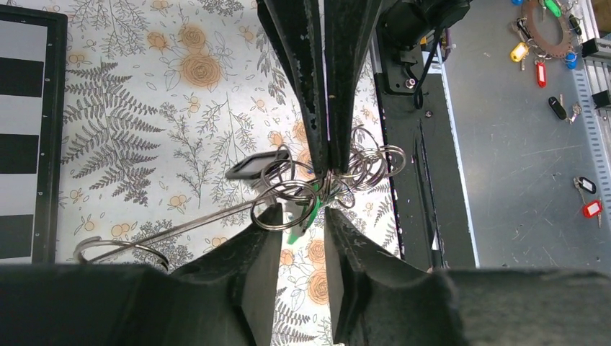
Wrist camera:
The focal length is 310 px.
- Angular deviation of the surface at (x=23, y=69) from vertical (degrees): 89
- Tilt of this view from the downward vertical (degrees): 22
